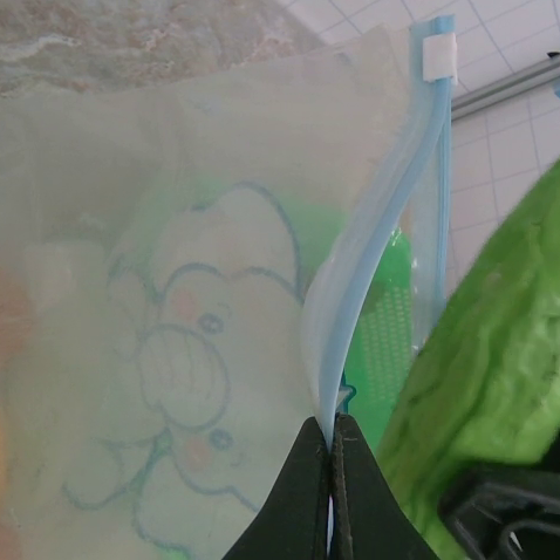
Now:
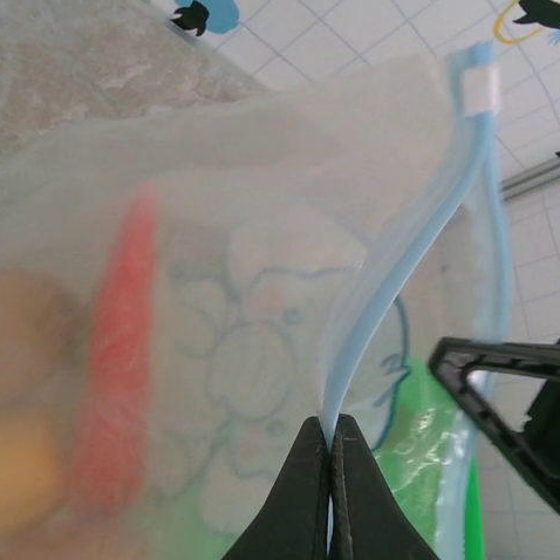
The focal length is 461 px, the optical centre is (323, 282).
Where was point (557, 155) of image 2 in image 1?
[548, 56]
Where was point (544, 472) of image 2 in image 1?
moved
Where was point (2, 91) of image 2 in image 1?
out of view
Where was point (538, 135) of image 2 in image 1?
[532, 31]
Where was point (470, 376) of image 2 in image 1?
moved
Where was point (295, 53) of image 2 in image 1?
out of view
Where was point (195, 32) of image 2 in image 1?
out of view
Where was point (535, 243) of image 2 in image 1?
[517, 154]
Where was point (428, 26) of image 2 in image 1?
out of view
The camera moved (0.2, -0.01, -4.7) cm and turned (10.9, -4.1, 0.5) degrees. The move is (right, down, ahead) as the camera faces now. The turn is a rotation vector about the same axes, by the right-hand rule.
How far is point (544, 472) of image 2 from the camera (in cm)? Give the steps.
Same point in image 1: it moved, so can't triangulate
Estimated depth ~ 17.8 cm
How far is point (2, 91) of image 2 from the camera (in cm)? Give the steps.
Same point in image 1: out of view, so can't triangulate
Estimated depth ~ 36.3 cm
